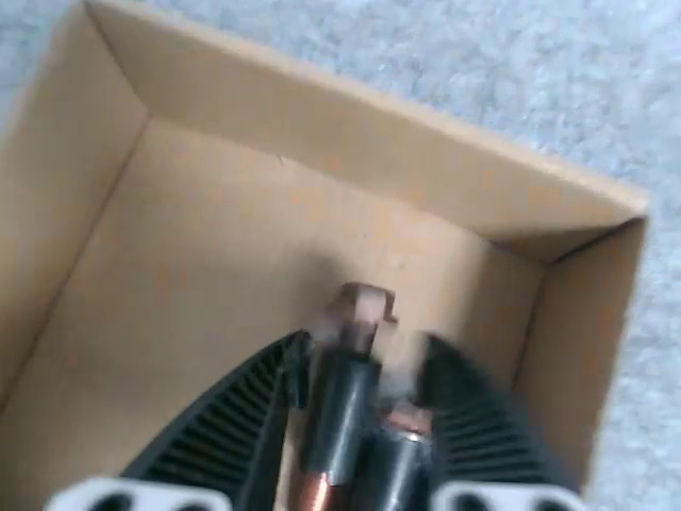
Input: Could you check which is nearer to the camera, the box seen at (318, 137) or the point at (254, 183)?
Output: The box seen at (318, 137).
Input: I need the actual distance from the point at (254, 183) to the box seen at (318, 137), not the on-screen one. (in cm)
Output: 3.6 cm.
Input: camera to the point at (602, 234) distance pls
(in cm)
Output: 13.5 cm.
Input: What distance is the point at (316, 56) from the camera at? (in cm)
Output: 18.6 cm.
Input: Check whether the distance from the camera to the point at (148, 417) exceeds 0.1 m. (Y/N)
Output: Y.
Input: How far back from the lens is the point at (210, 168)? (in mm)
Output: 171 mm.
